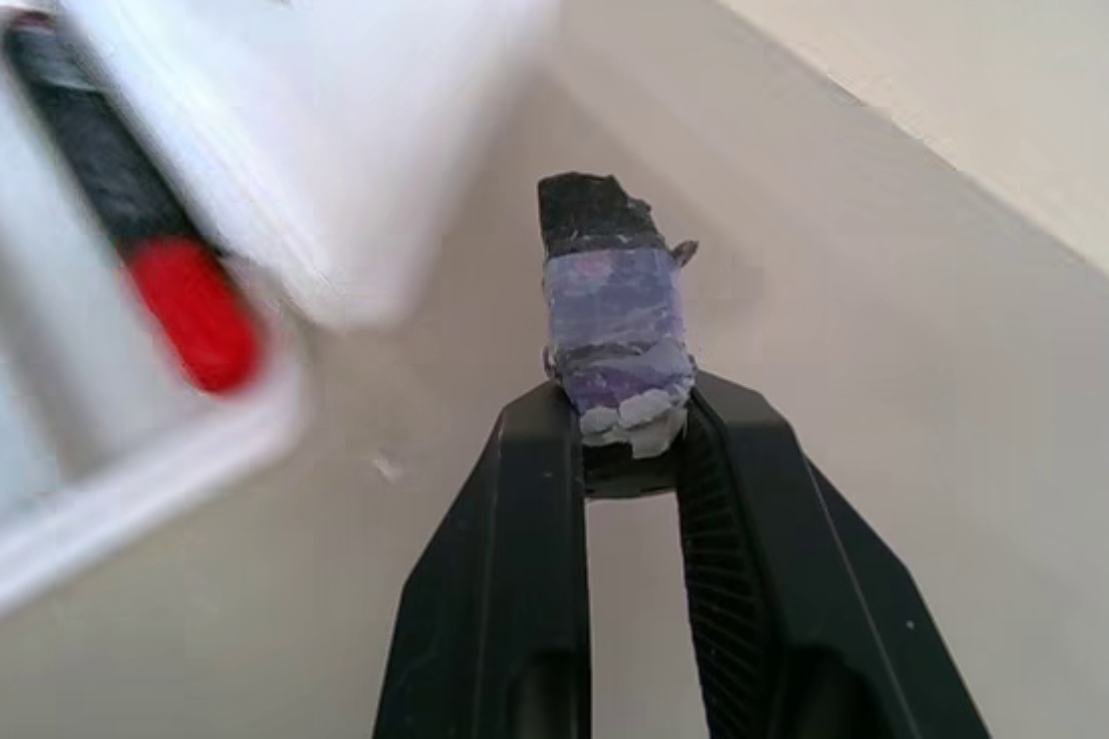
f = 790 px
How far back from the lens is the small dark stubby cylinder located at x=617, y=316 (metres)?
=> 0.089
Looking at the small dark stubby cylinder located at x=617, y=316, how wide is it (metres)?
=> 0.015
